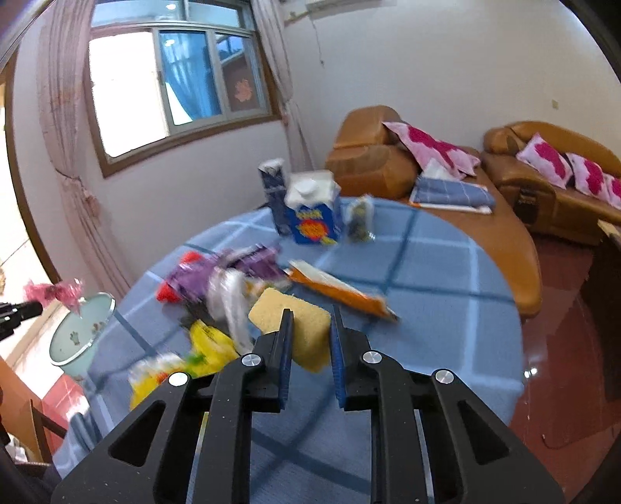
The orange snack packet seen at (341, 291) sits 0.24 meters from the camera.
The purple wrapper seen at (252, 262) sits 0.27 meters from the camera.
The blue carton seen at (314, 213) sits 0.37 meters from the camera.
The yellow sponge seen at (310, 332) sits 0.11 meters from the camera.
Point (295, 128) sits 2.29 meters from the camera.
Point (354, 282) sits 0.29 meters from the camera.
